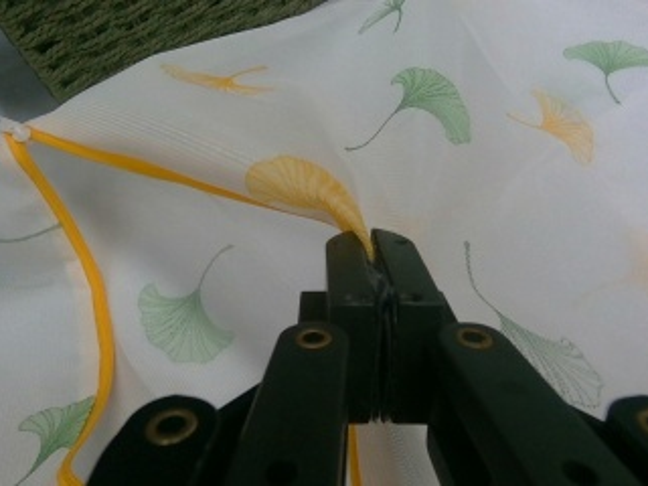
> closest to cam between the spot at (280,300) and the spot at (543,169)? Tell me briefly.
I'd say the spot at (280,300).
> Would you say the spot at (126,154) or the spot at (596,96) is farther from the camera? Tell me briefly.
The spot at (596,96), it's more distant.
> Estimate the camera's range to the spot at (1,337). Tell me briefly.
Roughly 21.8 centimetres.
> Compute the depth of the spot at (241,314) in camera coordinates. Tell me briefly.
Roughly 21.1 centimetres.
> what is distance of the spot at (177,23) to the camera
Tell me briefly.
Roughly 27.2 centimetres from the viewpoint.
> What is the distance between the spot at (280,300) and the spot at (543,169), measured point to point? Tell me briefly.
Straight line: 16.3 centimetres.
